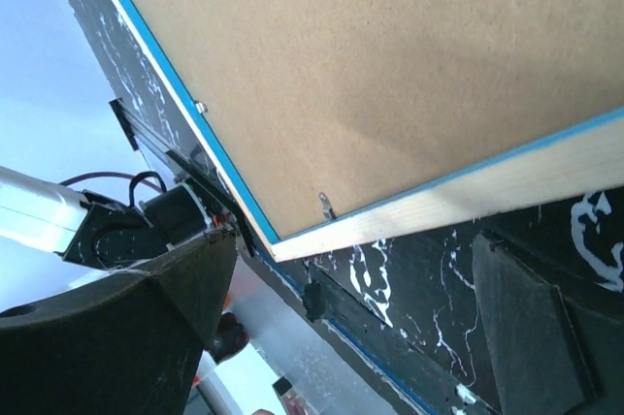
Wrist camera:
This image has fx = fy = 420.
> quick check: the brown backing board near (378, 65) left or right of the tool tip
Right
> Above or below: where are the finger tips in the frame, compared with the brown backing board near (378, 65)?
Below
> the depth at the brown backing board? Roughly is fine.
15 cm
